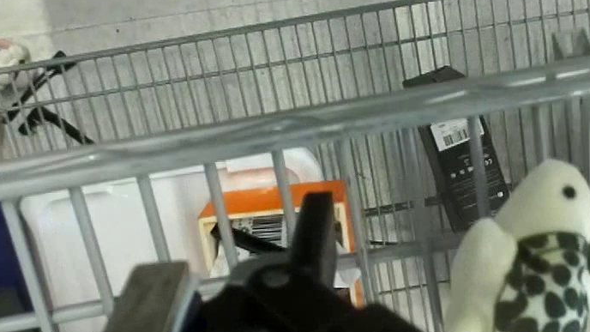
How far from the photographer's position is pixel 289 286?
122 millimetres

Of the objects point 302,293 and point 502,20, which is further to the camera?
point 502,20

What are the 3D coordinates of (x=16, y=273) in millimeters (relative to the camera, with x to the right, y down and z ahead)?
(-249, 97, 624)

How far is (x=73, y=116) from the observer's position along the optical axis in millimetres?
957

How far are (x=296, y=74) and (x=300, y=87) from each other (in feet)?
0.07

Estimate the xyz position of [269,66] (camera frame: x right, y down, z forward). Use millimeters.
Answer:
(-34, -141, 902)

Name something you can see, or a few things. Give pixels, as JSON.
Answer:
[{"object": "white plush toy", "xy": [545, 266]}, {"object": "wire shelf", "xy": [275, 132]}]

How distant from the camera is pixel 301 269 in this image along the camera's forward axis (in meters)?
0.13

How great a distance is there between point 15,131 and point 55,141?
5.2cm

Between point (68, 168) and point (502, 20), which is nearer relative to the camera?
point (68, 168)

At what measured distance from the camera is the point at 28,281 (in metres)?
0.21

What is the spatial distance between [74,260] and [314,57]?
1.363 feet

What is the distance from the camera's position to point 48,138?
965 mm

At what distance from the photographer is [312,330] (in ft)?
0.36

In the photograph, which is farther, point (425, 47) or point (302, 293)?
point (425, 47)

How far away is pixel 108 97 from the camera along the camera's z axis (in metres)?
0.94

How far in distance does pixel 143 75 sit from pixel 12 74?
0.17 meters

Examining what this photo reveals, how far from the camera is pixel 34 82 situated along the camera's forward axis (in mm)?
934
